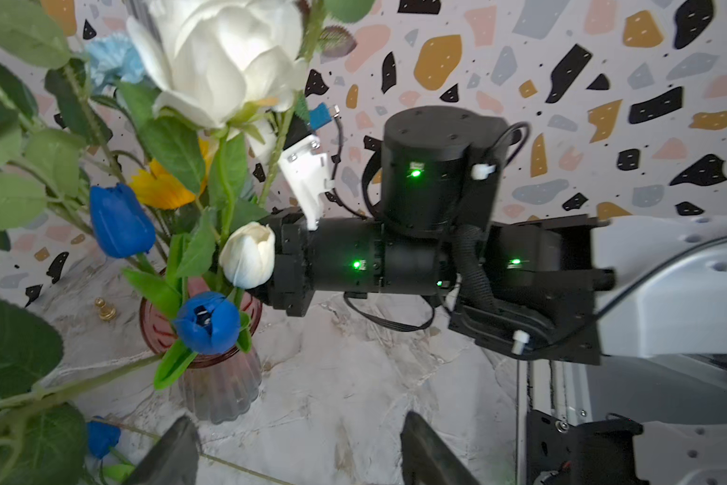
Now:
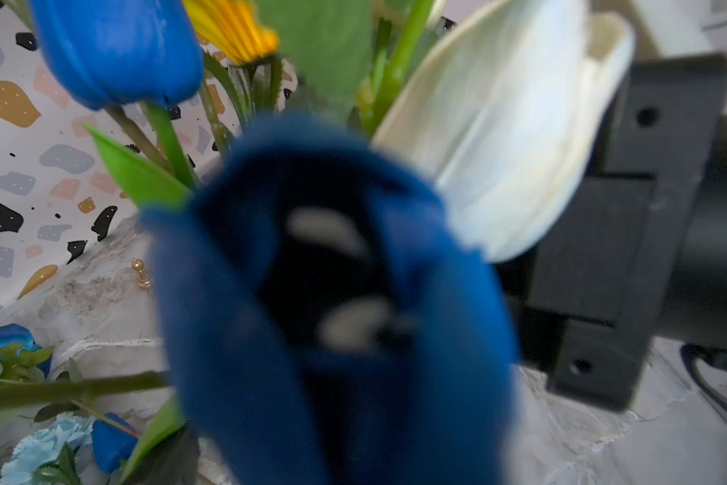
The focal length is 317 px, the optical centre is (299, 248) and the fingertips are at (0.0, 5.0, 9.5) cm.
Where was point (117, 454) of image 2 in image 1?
[107, 442]
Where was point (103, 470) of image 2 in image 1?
[96, 457]
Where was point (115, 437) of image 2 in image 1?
[104, 430]
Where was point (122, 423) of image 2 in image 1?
[107, 421]
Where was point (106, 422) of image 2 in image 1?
[96, 421]
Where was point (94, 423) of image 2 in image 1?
[88, 425]
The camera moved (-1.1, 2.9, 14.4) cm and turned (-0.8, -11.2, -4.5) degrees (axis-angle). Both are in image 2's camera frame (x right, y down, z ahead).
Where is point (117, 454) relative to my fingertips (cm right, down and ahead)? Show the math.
In image 1: (107, 442)
Lens distortion: small
Without the rotation = (107, 442) rotated by (0.8, 11.2, 4.5) degrees = (172, 407)
Shift in x = 172 - 117 = 55 px
Pixels from centre = 172 - 299 = -127 px
Depth = (focal length · move right - pixels from centre · move ahead) / shift = (317 · (-1.1) - (-127) · 14.4) / 55 = (-348.7 - (-1828.8)) / 55 = 1480.1 / 55 = 26.9 cm
Right of the camera ≈ -15.5 cm
Down from the camera ≈ 16.3 cm
From the fingertips = (right, down, depth) - fingertips = (-15.5, 16.3, 26.9) - (0.0, 5.0, 9.5) = (-15.5, 11.3, 17.4) cm
Between the fingers? no
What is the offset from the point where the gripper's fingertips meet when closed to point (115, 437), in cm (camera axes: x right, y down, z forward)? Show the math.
In image 1: (104, 430)
Lens distortion: small
Without the rotation = (104, 430) rotated by (0.8, 11.2, 4.5) degrees = (170, 395)
Shift in x = 170 - 115 = 55 px
Pixels from centre = 170 - 299 = -129 px
Depth = (focal length · move right - pixels from centre · move ahead) / shift = (317 · (-1.1) - (-129) · 14.4) / 55 = (-348.7 - (-1857.6)) / 55 = 1508.9 / 55 = 27.4 cm
Right of the camera ≈ -15.9 cm
Down from the camera ≈ 15.2 cm
From the fingertips = (right, down, depth) - fingertips = (-15.9, 15.2, 27.4) - (0.0, 5.0, 9.5) = (-15.9, 10.2, 17.9) cm
Between the fingers? no
